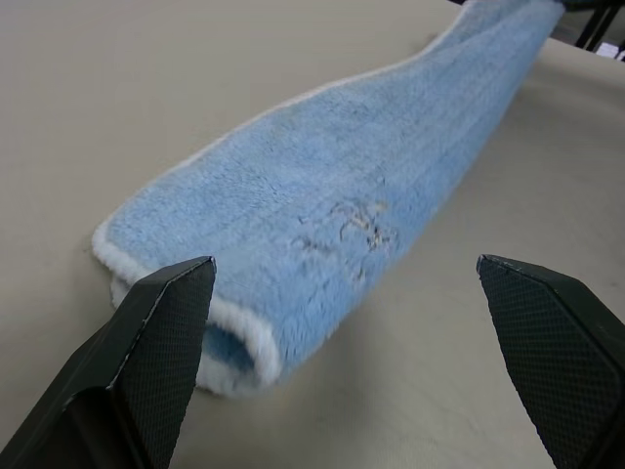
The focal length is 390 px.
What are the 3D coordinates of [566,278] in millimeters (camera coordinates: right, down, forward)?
(51, 9, 77)

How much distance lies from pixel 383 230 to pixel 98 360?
11.2 centimetres

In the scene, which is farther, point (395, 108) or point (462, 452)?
point (395, 108)

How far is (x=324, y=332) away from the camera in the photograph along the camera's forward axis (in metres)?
0.12

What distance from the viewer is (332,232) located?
142mm

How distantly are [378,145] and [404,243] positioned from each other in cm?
6.4

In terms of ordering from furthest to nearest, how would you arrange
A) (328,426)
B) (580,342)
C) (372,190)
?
(372,190) > (328,426) > (580,342)

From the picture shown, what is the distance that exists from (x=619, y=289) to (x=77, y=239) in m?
0.25

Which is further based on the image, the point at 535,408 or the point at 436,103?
the point at 436,103

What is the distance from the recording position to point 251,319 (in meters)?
0.10

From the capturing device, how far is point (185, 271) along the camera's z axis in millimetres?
85

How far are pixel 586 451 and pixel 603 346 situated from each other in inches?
0.71

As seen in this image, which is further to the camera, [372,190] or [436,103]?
[436,103]

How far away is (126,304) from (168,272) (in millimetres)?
15

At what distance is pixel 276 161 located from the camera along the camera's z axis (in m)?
0.18

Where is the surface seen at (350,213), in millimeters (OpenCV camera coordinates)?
(15, -9, 152)

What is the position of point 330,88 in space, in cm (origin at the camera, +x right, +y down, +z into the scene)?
(1.1, -8.8, 22.9)

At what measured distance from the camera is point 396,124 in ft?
0.69

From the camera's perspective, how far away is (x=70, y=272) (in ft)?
0.48

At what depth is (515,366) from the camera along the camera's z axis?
0.09 m

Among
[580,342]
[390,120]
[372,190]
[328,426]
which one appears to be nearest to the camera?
[580,342]

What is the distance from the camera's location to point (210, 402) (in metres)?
0.12

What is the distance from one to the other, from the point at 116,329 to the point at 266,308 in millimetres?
50
